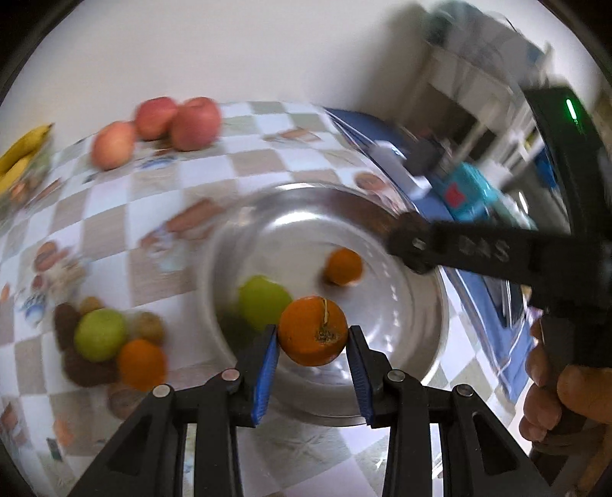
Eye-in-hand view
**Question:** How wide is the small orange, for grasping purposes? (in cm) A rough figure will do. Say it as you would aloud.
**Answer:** three centimetres

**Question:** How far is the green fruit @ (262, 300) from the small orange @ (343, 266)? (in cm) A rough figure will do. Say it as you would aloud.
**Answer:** eight centimetres

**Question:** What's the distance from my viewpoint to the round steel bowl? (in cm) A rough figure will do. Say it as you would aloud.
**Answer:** twenty-one centimetres

